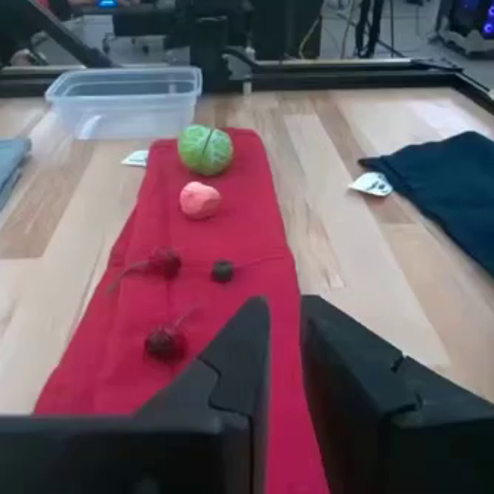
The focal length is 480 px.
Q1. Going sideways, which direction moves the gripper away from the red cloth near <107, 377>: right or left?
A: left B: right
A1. B

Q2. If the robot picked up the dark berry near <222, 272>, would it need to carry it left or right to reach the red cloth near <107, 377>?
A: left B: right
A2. A

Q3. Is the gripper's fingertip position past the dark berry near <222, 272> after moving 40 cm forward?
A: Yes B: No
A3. A

